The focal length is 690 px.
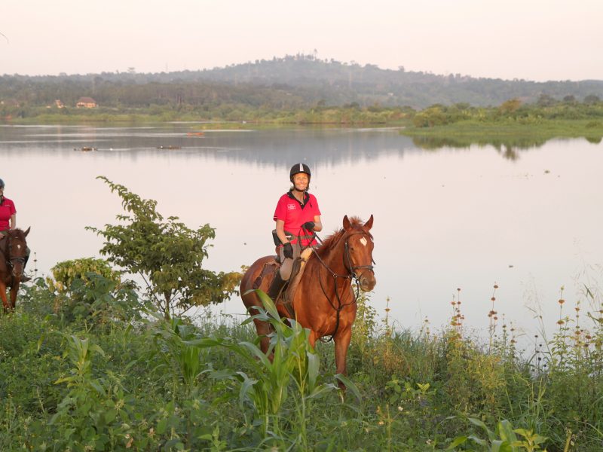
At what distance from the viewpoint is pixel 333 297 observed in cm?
777

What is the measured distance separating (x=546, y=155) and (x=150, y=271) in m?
53.0

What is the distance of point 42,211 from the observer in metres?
34.2

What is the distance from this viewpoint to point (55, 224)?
30797 millimetres

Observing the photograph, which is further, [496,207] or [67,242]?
[496,207]

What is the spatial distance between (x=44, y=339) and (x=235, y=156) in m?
57.3

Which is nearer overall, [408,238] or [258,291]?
[258,291]

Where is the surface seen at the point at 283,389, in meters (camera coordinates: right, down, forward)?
(-0.12, 1.14, 4.84)

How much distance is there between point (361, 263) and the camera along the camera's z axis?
7195 mm

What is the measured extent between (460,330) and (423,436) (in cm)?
546

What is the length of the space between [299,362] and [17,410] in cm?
240

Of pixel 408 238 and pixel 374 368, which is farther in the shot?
pixel 408 238

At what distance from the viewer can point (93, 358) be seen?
6.71 m

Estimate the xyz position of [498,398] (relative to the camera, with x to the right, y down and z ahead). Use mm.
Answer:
(2146, 1876, 7523)

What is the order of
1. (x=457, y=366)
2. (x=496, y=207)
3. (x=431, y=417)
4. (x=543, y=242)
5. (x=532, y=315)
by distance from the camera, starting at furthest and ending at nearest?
(x=496, y=207)
(x=543, y=242)
(x=532, y=315)
(x=457, y=366)
(x=431, y=417)

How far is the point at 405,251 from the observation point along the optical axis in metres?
25.1

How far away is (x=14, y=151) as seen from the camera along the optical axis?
6981 cm

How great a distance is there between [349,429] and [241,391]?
109cm

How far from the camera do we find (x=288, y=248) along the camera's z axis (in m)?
8.11

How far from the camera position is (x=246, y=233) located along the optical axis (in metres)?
28.1

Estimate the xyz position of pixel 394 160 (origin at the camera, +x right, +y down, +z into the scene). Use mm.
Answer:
(8135, -5764, 60375)

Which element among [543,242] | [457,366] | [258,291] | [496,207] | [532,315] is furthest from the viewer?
[496,207]

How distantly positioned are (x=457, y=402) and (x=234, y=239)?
19.5m
